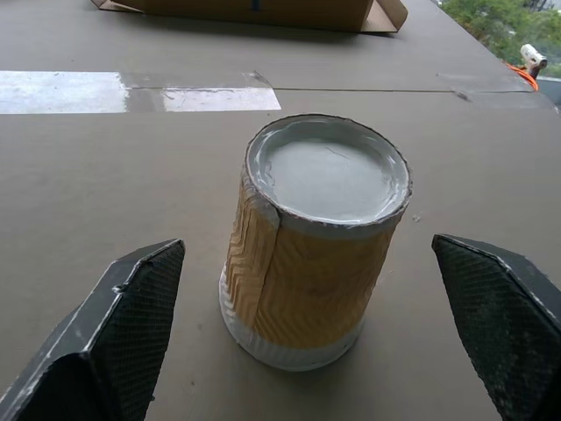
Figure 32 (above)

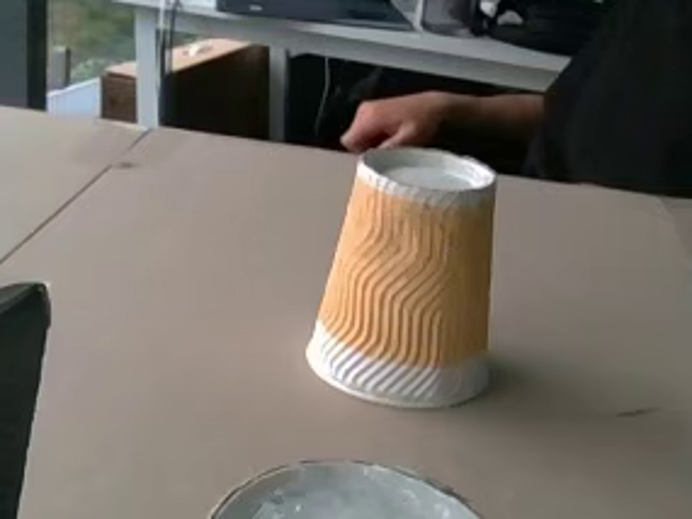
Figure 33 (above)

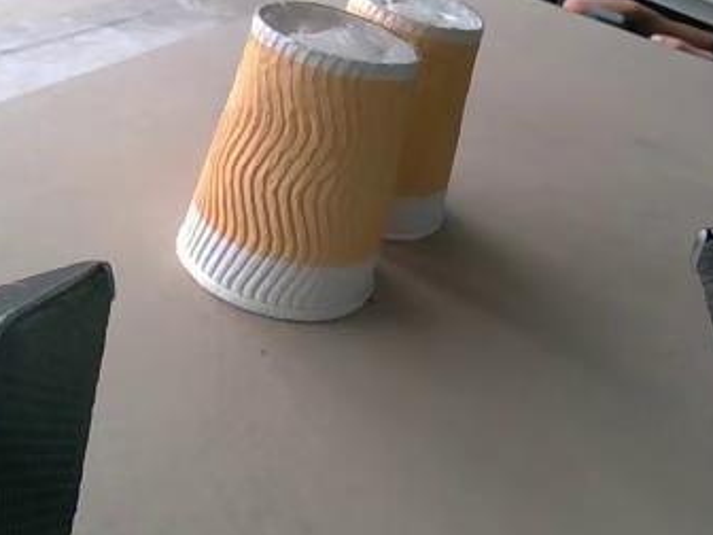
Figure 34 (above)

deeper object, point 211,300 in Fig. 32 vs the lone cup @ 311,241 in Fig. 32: point 211,300 in Fig. 32
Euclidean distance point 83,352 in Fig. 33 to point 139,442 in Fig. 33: 0.07m
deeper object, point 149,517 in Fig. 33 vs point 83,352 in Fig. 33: point 83,352 in Fig. 33
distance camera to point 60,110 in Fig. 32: 0.24m
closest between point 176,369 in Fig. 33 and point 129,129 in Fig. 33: point 176,369 in Fig. 33
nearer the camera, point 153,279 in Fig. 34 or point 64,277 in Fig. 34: point 64,277 in Fig. 34
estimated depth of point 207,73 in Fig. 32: 0.30m
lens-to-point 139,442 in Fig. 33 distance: 0.32m
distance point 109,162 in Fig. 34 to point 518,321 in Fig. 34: 0.17m
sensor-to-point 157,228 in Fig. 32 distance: 0.18m
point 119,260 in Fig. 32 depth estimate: 0.08m
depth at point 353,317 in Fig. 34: 0.29m
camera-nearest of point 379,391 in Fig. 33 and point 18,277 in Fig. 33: point 379,391 in Fig. 33
